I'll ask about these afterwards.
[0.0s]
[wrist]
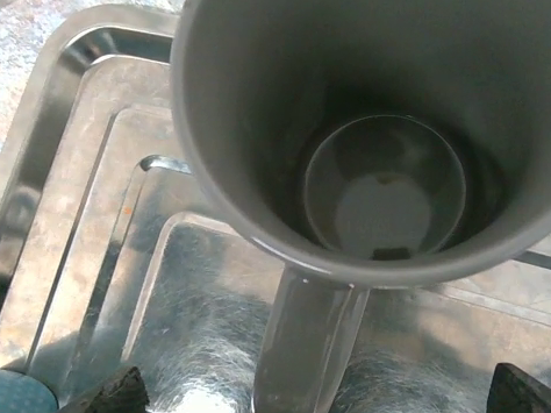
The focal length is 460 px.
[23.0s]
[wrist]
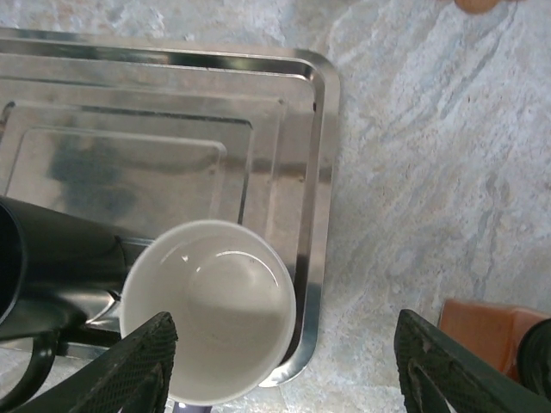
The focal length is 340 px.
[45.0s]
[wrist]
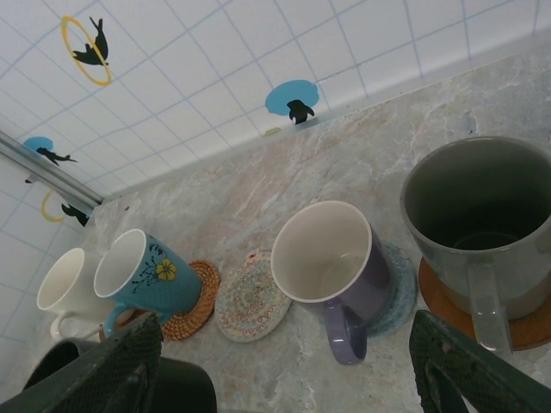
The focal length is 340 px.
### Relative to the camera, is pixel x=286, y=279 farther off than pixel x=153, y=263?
No.

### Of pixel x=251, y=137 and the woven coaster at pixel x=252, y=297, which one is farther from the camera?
Pixel x=251, y=137.

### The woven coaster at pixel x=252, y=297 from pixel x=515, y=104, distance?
Approx. 13.7 in.

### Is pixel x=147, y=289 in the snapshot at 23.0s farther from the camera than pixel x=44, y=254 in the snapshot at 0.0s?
No.

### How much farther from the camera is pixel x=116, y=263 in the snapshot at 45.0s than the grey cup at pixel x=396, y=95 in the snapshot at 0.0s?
9.4 in.

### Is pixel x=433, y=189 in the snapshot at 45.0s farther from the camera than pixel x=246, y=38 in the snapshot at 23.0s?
No.

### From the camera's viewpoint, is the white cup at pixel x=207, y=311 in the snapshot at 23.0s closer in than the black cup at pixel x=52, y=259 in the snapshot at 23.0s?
No.

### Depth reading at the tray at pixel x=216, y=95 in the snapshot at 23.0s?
Approx. 11.1 in.

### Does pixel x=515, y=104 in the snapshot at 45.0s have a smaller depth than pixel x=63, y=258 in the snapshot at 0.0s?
No.

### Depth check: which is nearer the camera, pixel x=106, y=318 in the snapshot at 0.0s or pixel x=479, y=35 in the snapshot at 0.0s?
Pixel x=479, y=35 in the snapshot at 0.0s.

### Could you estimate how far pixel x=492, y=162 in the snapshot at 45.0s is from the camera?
Approx. 8.2 in.

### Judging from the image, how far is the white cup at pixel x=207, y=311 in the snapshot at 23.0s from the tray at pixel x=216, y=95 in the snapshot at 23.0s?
Approx. 6.8 in.

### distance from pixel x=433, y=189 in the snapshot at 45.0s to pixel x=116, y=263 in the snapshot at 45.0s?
Approx. 14.0 in.

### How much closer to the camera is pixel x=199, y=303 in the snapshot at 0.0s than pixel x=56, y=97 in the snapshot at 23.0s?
3.7 in.

